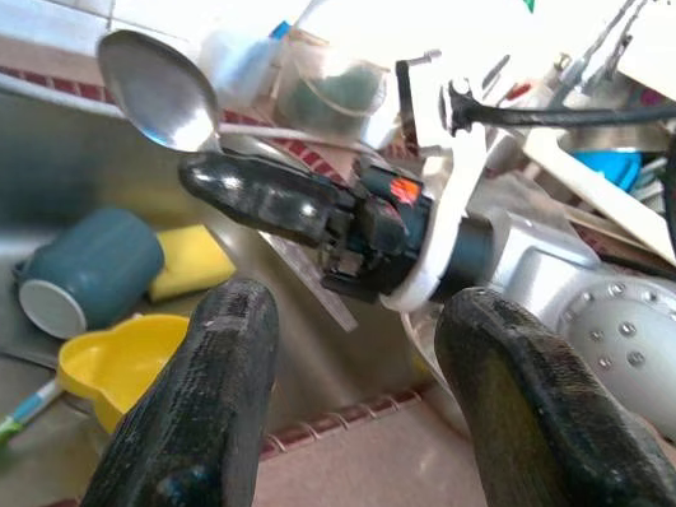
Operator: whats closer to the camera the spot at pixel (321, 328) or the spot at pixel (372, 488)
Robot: spot at pixel (372, 488)
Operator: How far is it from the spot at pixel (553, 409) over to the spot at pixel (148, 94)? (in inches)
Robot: 8.1
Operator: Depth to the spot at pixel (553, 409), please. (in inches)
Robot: 2.5
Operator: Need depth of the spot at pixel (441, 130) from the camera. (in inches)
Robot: 8.4
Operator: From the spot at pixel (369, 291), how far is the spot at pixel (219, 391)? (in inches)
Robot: 6.8
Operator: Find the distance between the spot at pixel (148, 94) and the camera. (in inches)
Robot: 8.5
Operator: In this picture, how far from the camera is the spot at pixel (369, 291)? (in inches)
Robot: 9.3
